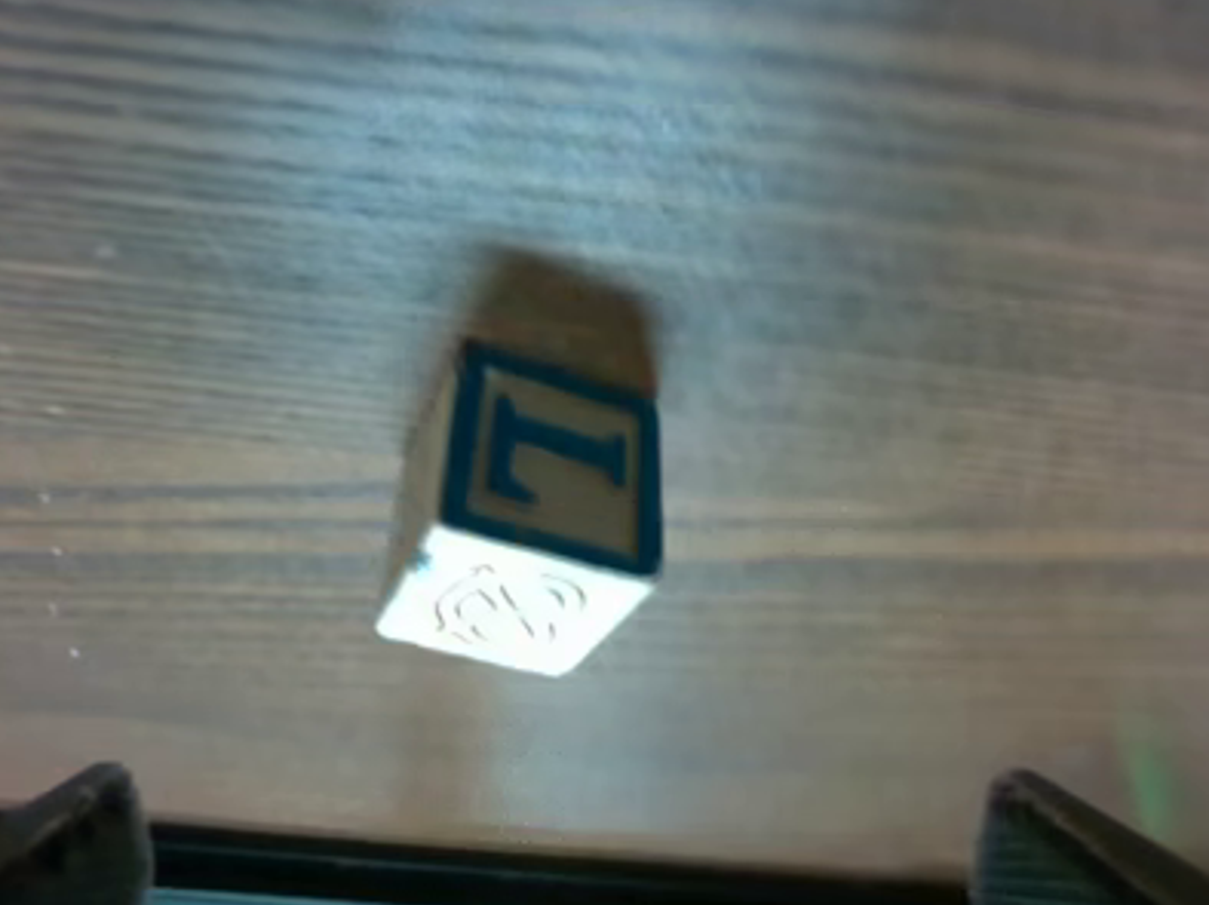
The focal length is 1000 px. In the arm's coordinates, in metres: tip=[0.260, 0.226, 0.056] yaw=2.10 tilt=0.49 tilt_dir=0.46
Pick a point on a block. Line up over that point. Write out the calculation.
Block: pixel (526, 532)
Where the gripper would land: (568, 478)
Gap right in the image ≈ -0.005 m
Gap up in the image ≈ -0.002 m
Image right, in the arm's axes = (cos(yaw), sin(yaw)) = (cos(2.10), sin(2.10)) = (-0.505, 0.863)
Image up, in the arm's axes = (-sin(yaw), cos(yaw)) = (-0.863, -0.505)
Move = gap right · image right + gap up · image up = -0.005 · (-0.505, 0.863) + (-0.002) · (-0.863, -0.505) = (0.004, -0.003) m
Goal = tip + move = (0.260, 0.226) + (0.004, -0.003) = (0.264, 0.223) m
Distance to move = √(0.004² + (-0.003)²) = 0.005 m
Lined up already (within 0.02 m)? 0.005 < 0.02, so yes
